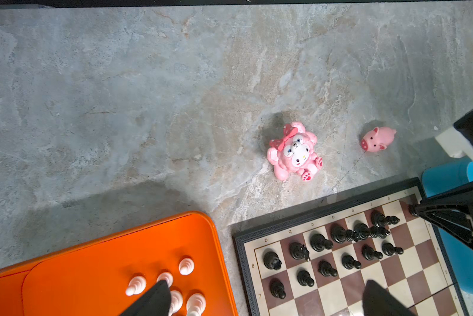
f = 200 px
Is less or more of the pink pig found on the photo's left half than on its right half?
less
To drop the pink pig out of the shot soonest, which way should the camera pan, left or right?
left
